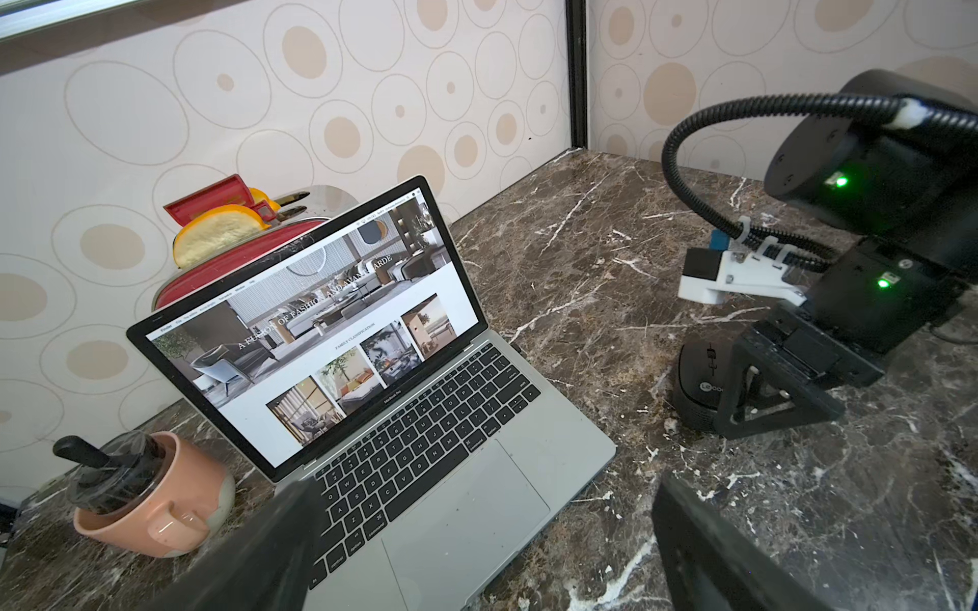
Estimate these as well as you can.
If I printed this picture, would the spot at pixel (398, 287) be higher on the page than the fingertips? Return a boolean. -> True.
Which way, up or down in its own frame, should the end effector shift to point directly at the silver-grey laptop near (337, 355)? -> Down.
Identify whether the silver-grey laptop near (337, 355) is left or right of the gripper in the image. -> Left.
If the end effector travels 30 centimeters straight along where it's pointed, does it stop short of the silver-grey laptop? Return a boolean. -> False
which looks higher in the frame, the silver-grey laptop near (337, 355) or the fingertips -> The silver-grey laptop near (337, 355).
